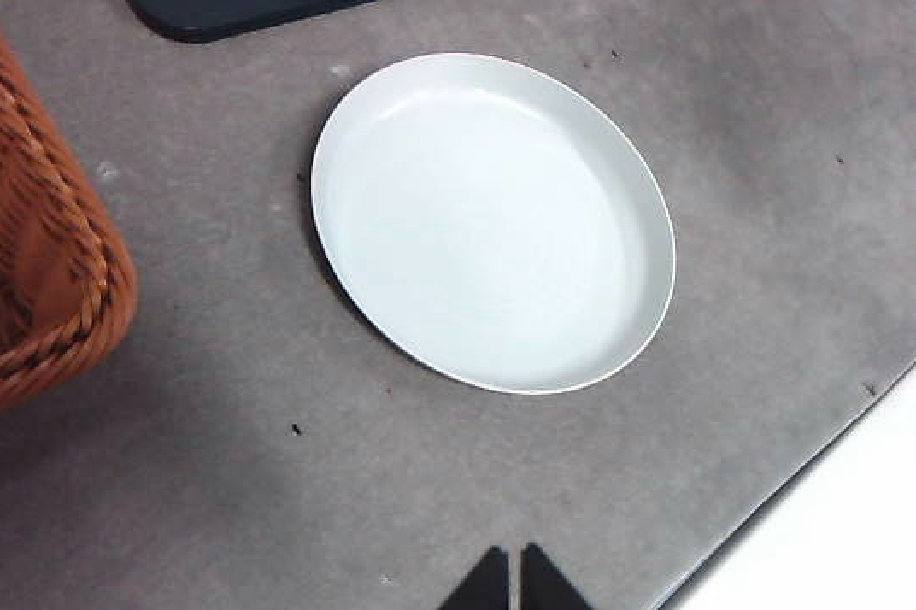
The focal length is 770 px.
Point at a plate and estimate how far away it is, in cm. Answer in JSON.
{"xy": [368, 125], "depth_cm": 38.1}
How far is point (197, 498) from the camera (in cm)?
30.1
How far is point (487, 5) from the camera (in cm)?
44.8
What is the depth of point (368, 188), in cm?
37.2
